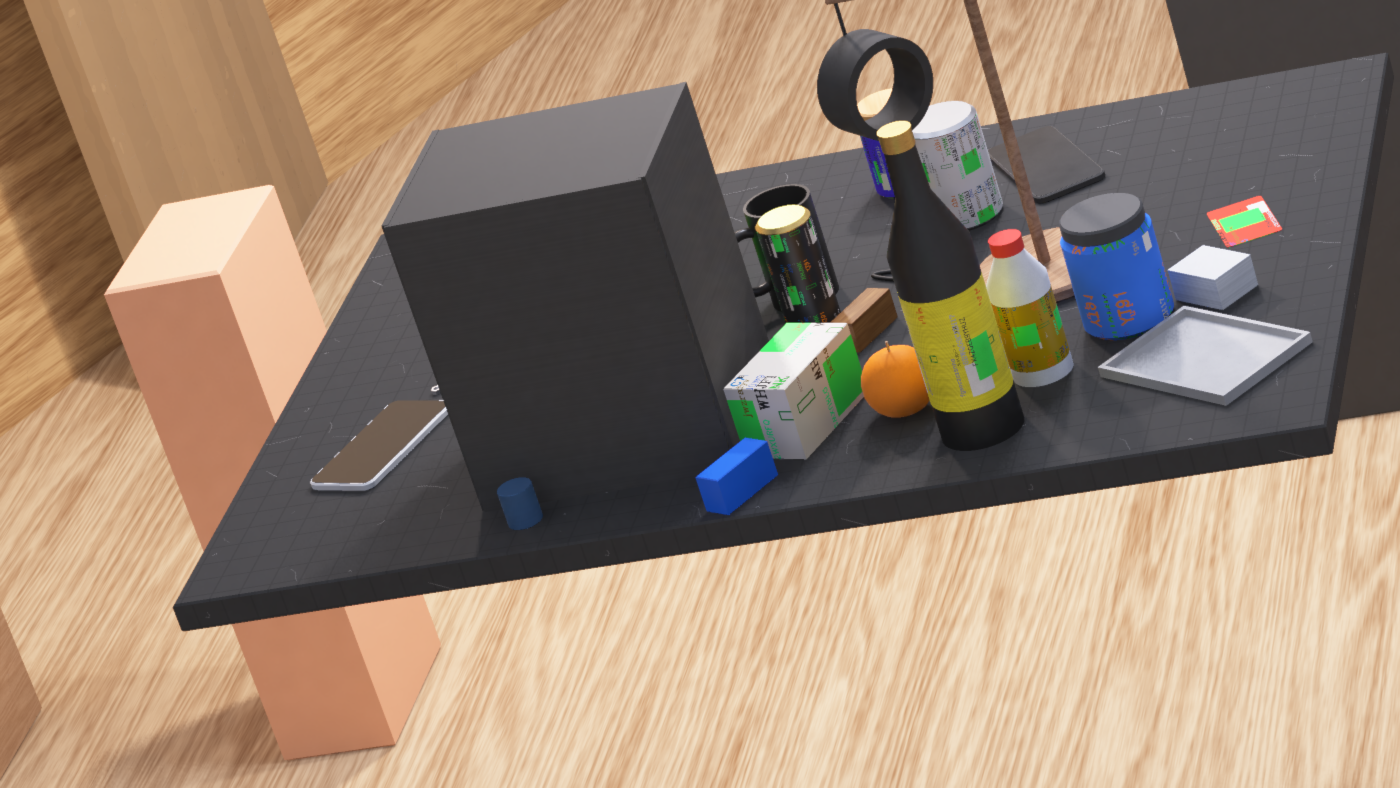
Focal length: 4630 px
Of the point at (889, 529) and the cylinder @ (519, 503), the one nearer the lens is the cylinder @ (519, 503).
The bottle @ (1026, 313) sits 4.12 m from the camera.
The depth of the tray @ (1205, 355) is 4.10 m.
